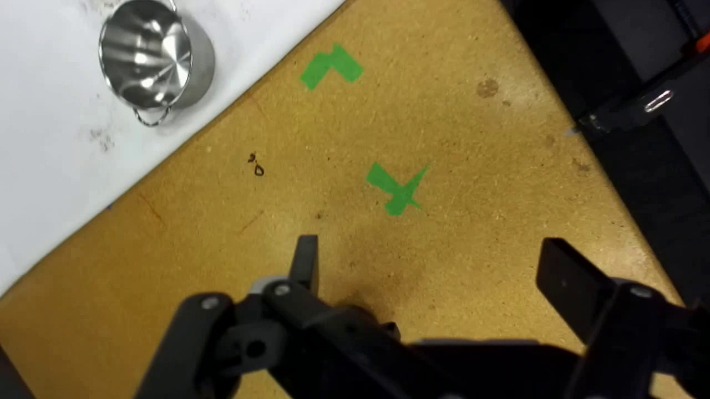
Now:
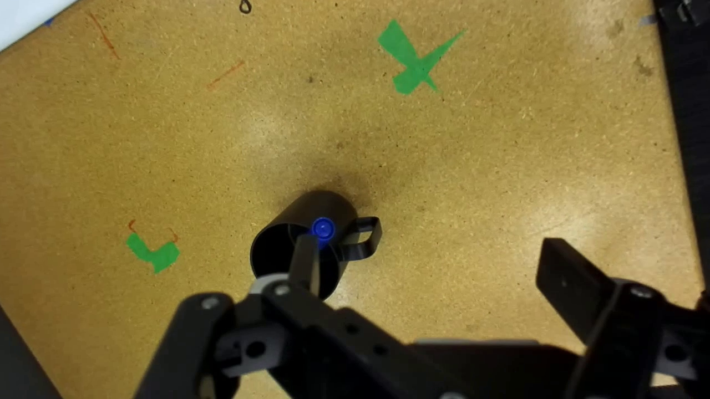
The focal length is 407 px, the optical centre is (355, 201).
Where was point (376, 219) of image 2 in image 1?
[393, 324]
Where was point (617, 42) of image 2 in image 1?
[553, 151]
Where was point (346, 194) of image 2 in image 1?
[365, 304]
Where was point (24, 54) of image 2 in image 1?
[91, 232]
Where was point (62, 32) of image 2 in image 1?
[119, 211]
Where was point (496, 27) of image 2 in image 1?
[456, 154]
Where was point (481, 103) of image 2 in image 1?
[460, 213]
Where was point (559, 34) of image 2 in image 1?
[507, 151]
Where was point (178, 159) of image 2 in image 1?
hidden
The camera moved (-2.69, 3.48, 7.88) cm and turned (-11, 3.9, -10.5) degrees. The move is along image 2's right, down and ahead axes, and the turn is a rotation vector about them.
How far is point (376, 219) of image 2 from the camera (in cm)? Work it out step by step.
In image 1: (393, 324)
Lens distortion: small
Without the rotation = (393, 324) rotated by (11, -3.9, 10.5) degrees = (349, 245)
Disparity in x = 349 - 376 = -27 px
Pixels from centre = 349 - 355 = -6 px
Depth = (focal length * move right - pixels from centre * move ahead) / disparity = (407 * (-2.69) - (-6) * 7.88) / (-27) = (-1094.83 - (-47.28)) / (-27) = -1047.55 / (-27) = 38.8 cm
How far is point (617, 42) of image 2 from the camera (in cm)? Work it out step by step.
In image 1: (553, 151)
Lens distortion: small
Without the rotation = (553, 151) rotated by (11, -3.9, 10.5) degrees = (539, 107)
Disparity in x = 539 - 617 = -78 px
Pixels from centre = 539 - 355 = 184 px
Depth = (focal length * move right - pixels from centre * move ahead) / disparity = (407 * (-2.69) - 184 * 7.88) / (-78) = (-1094.83 - 1449.92) / (-78) = -2544.75 / (-78) = 32.6 cm
